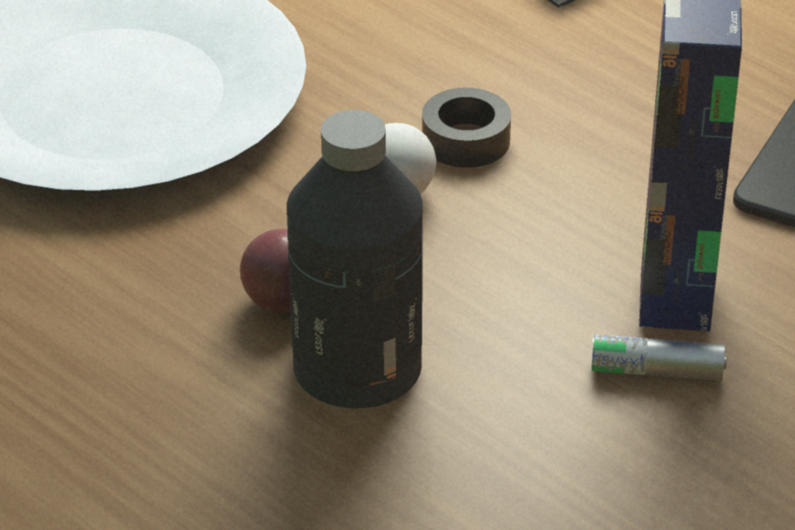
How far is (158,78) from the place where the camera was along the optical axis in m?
1.352

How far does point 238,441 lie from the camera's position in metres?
1.126

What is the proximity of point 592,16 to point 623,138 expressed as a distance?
12.4 centimetres

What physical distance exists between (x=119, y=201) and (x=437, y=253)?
179 millimetres

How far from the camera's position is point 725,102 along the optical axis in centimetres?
109.4

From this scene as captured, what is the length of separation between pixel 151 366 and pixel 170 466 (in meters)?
0.073

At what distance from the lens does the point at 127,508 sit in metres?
1.092

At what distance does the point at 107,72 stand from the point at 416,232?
330mm

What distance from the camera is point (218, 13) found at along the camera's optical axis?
1.387 m

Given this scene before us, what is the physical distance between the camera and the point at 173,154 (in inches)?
50.70

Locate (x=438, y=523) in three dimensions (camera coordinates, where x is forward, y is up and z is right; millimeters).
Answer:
(1084, -120, 19)

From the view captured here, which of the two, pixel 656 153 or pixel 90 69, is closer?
pixel 656 153

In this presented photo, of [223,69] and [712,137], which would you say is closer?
[712,137]

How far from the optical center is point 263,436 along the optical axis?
1.129 meters

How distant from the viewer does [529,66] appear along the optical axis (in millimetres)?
1367

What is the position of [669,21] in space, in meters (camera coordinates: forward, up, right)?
(1.089, 0.114, 0.127)

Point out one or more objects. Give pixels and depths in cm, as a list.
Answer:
- plate [139, 87]: 134.5 cm
- battery [658, 358]: 114.9 cm
